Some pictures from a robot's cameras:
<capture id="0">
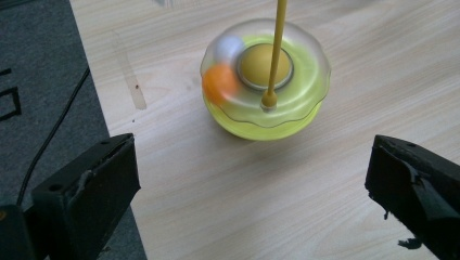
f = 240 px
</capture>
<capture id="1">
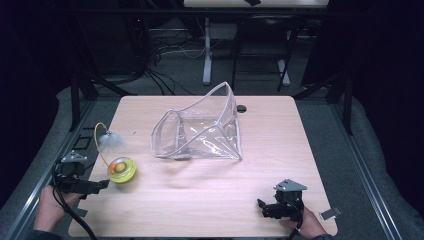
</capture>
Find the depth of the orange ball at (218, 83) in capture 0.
0.153 meters
